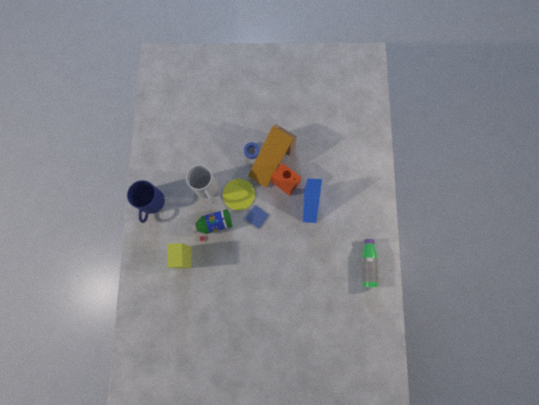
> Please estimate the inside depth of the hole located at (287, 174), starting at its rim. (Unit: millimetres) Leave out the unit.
23
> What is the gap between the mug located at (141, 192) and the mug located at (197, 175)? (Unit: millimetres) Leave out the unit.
98
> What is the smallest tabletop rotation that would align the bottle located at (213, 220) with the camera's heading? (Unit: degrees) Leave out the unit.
79
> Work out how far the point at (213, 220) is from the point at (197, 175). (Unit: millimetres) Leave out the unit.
160
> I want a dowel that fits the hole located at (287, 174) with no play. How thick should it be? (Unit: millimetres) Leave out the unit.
27
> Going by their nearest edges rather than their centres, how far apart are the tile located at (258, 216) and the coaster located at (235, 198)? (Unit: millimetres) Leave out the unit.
11
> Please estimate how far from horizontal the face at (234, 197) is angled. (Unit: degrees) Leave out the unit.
0
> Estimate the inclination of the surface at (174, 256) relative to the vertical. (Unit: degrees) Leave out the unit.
90
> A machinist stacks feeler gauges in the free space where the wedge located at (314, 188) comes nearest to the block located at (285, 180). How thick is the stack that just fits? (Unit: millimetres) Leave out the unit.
22
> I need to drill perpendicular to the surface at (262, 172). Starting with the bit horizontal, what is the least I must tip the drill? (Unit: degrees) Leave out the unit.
54
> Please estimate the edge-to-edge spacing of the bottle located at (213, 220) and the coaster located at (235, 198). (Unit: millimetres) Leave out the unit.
15
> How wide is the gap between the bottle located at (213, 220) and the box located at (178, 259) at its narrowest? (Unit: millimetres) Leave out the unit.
41
